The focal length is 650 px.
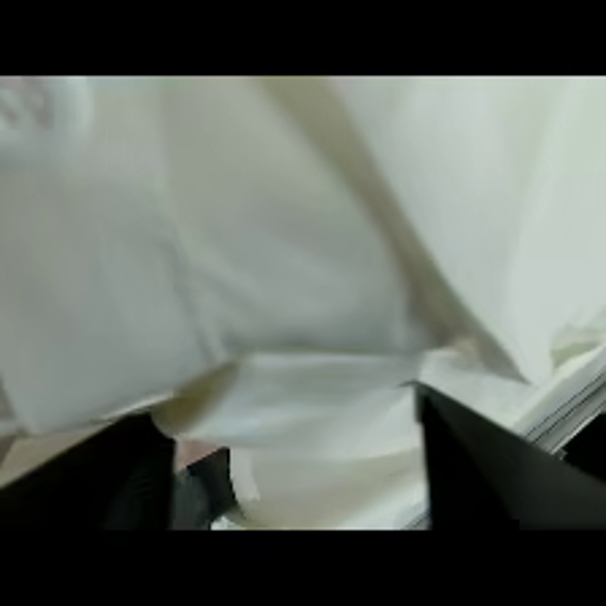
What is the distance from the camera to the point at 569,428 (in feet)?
1.803
